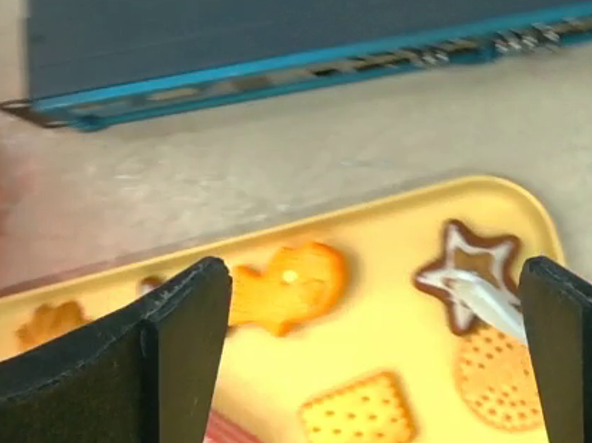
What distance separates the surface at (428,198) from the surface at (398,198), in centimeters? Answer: 1.5 cm
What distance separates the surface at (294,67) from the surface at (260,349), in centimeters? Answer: 13.3 cm
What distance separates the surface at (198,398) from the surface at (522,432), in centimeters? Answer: 19.7 cm
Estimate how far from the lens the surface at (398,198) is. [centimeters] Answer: 28.6 cm
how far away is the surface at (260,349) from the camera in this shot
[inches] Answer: 11.9 in
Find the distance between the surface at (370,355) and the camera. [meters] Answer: 0.289 m
